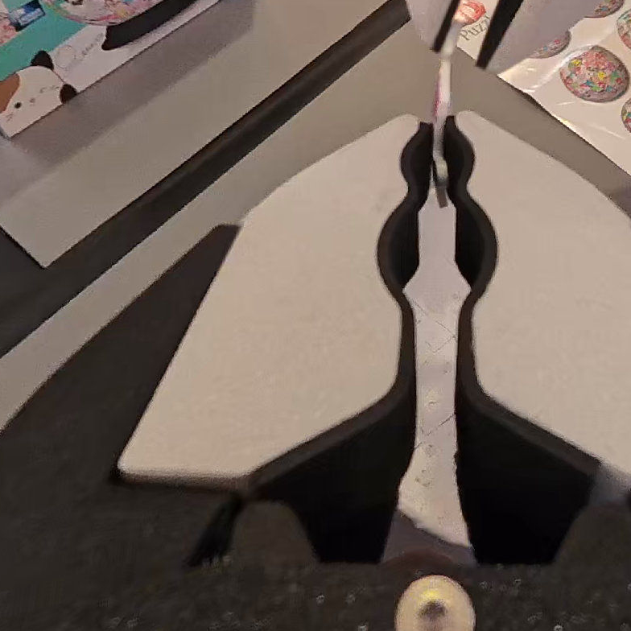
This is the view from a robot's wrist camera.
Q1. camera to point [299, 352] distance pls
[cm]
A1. around 8.0 centimeters

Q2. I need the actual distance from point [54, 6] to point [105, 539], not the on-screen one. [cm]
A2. around 35.8 centimeters

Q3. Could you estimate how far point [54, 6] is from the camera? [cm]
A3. around 35.1 centimeters

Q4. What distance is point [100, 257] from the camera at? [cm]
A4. around 35.5 centimeters

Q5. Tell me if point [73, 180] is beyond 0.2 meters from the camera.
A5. yep

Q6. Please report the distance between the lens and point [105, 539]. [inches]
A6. around 2.7 inches

